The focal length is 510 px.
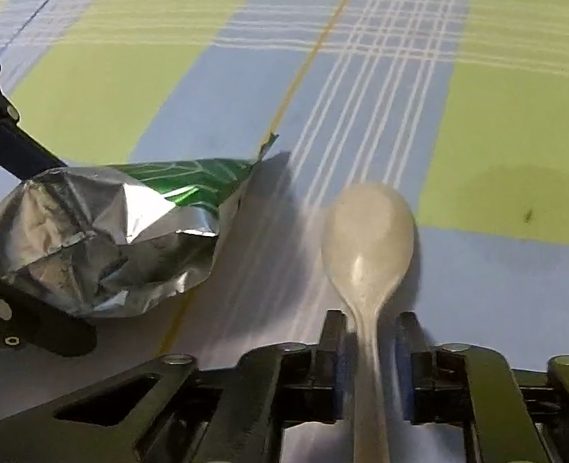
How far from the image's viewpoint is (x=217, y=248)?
0.15 metres

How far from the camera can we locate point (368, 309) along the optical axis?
0.474 feet

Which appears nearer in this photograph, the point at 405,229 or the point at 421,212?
the point at 405,229

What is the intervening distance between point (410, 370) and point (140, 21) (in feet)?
1.04

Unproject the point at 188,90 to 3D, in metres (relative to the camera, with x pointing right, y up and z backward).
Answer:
(-0.053, 0.075, -0.274)

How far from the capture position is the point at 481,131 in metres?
0.21

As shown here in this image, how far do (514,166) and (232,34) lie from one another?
0.18m

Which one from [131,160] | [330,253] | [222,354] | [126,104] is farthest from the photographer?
[126,104]

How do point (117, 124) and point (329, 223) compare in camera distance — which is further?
point (117, 124)

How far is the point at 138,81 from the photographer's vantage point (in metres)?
0.29

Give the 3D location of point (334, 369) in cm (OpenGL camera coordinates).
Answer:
(0.9, -2.7, -9.8)

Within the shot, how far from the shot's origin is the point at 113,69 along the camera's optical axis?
0.31 metres

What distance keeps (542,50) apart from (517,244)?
0.12m

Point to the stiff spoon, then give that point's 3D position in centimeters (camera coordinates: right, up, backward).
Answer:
(368, 250), at (2.5, -0.6, -15.5)

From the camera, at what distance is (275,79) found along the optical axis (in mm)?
260

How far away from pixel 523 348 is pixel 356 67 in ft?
0.52

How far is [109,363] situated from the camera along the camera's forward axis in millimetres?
194

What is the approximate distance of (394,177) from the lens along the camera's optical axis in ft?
0.68
